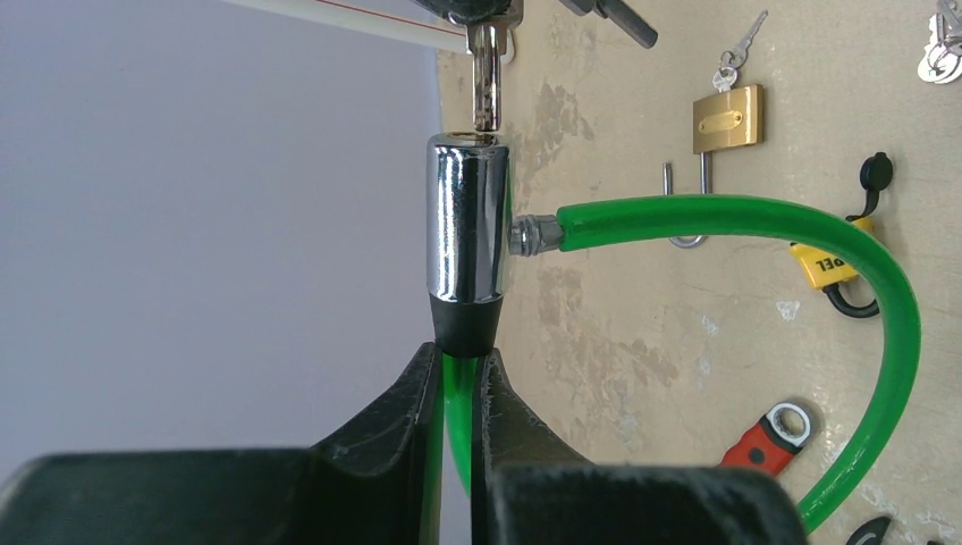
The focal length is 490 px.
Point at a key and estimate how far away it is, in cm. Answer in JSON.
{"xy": [736, 56], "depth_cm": 39.2}
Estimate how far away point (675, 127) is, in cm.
44.6
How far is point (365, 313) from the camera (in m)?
0.765
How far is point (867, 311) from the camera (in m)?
0.319
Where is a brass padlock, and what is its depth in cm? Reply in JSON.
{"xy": [730, 112], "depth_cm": 38.7}
